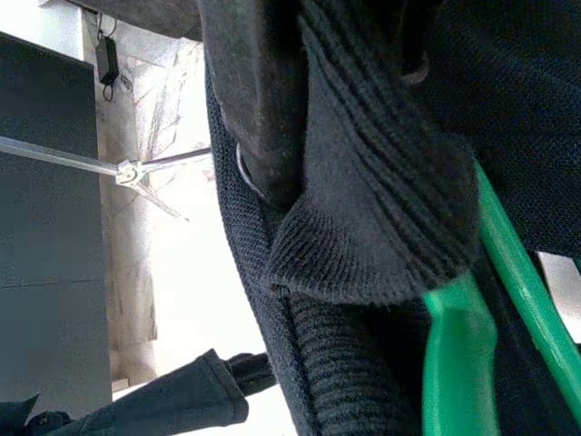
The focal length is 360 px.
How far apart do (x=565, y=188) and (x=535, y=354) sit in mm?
43

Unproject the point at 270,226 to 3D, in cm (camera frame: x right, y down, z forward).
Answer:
(-0.4, 0.1, 8.1)

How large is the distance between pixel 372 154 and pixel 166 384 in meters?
0.464

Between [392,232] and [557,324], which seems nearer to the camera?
[392,232]

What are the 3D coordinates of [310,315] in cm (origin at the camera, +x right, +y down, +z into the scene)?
(0.4, 1.8, 7.0)

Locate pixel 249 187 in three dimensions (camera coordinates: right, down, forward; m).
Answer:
(-0.009, -0.008, 0.085)

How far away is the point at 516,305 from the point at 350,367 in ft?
0.175

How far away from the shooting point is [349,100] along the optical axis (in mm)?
63

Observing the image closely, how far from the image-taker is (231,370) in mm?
497

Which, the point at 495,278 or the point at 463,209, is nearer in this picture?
the point at 463,209

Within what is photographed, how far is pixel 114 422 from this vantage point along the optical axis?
1.360 feet

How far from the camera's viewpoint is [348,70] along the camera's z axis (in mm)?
62

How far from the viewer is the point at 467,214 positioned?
0.067 meters

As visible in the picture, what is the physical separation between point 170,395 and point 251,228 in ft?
1.406

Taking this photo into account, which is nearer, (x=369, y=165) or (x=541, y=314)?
(x=369, y=165)

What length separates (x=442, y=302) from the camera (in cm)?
6.7

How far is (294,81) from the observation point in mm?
63

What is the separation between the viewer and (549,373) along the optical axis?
87 mm

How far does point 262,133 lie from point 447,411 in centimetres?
6.0

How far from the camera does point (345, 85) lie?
0.062 metres

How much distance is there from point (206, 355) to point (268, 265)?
1.473ft
